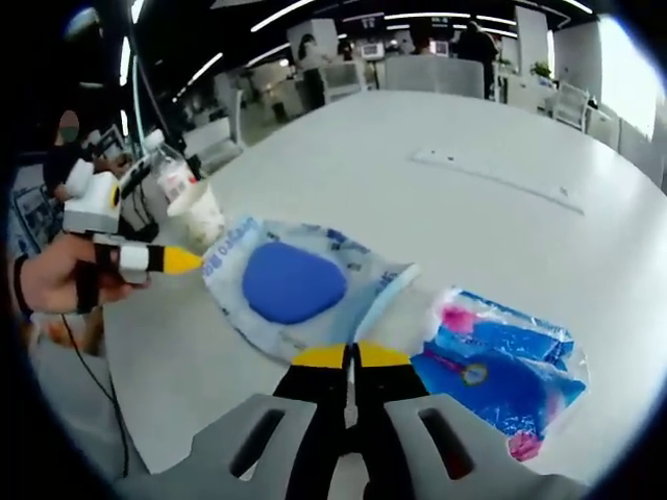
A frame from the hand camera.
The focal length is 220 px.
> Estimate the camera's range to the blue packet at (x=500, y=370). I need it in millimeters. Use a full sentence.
Measured from the camera, the blue packet at (x=500, y=370) is 95 millimeters away.
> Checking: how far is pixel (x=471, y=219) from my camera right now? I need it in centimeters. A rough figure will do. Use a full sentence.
The camera sees pixel (x=471, y=219) at a depth of 21 centimeters.
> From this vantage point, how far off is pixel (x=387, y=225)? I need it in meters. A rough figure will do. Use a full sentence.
The estimated depth of pixel (x=387, y=225) from the camera is 0.23 meters.
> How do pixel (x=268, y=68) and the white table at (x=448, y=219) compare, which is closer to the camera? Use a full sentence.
In the comparison between pixel (x=268, y=68) and the white table at (x=448, y=219), the closer to the camera is the white table at (x=448, y=219).
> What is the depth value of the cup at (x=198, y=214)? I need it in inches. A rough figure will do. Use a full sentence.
Along the camera's viewing axis, the cup at (x=198, y=214) is 8 inches out.
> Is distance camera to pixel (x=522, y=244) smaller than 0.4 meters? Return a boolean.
true
